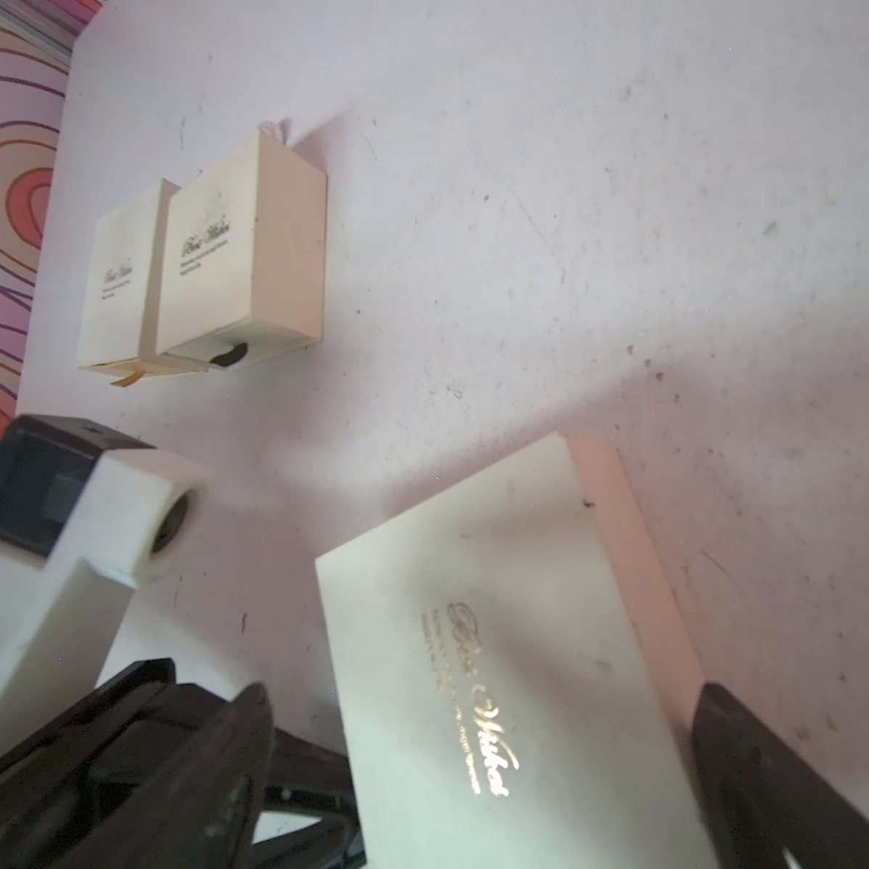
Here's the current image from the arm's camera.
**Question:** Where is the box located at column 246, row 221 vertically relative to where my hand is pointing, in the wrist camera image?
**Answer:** A correction of 71 mm up.

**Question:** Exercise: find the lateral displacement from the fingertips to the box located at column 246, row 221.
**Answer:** Close to 100 mm to the left.

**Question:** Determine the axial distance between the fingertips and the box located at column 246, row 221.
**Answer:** About 155 mm, forward only.

